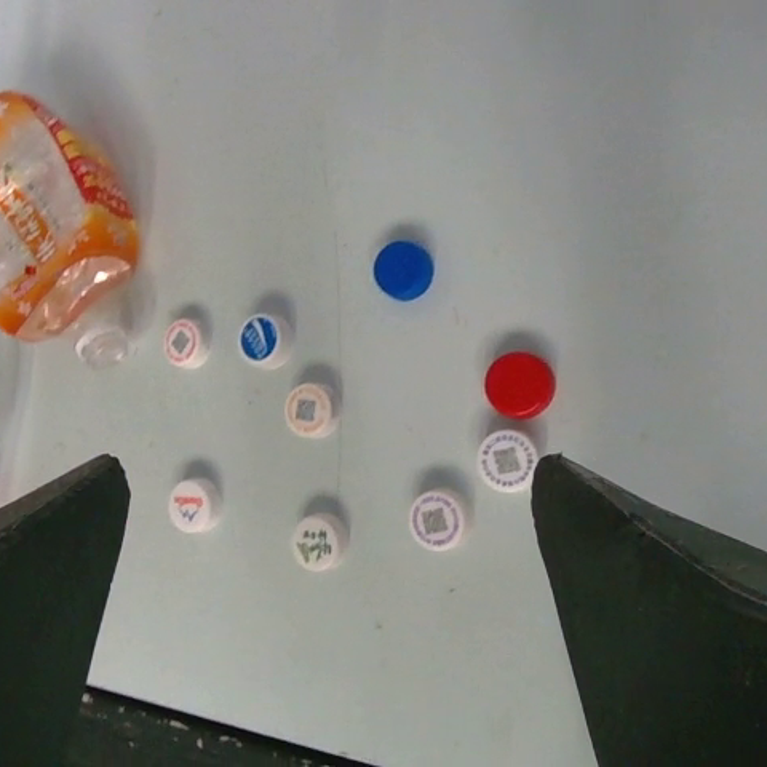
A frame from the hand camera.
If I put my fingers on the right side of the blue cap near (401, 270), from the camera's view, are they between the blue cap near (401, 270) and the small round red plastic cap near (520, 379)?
yes
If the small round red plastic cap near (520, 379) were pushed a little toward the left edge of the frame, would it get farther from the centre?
no
